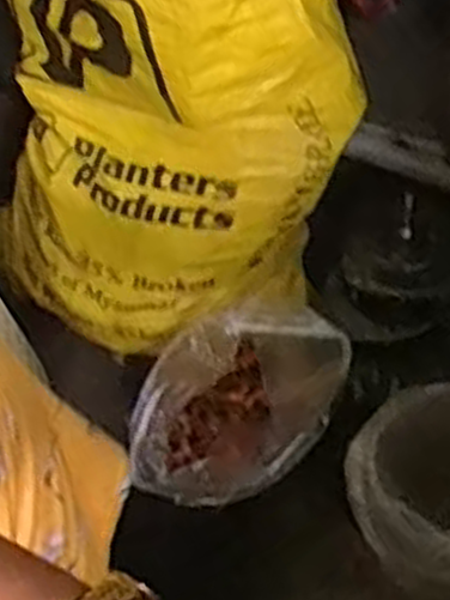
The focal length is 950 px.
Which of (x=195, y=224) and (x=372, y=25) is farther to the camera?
(x=372, y=25)

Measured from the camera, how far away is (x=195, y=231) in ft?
2.697

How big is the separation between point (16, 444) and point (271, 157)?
38.2 centimetres

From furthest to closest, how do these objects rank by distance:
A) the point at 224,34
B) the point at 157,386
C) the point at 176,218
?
the point at 176,218 → the point at 157,386 → the point at 224,34

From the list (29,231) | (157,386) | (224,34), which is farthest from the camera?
(29,231)

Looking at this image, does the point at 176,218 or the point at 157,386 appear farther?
the point at 176,218

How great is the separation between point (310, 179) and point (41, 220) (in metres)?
0.256

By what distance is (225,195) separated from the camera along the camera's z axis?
80.5cm

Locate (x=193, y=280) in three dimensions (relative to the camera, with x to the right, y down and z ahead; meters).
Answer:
(-0.028, -0.018, 0.865)

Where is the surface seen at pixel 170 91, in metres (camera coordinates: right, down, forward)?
(-0.041, -0.158, 0.722)

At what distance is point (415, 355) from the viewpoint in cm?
94.5

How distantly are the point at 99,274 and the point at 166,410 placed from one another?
0.178 m

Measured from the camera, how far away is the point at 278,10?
685 mm

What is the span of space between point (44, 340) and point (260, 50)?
420 millimetres

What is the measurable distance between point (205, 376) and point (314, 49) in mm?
273

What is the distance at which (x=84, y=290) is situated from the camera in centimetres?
88.7

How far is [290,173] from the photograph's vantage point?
81.3 cm

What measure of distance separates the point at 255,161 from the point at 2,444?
387 mm

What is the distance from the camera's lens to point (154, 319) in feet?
2.935

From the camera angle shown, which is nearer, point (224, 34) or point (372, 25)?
point (224, 34)

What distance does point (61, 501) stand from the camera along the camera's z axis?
56.3 centimetres

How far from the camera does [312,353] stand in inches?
30.70

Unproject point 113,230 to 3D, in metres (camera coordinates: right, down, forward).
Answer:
(-0.097, -0.061, 0.840)
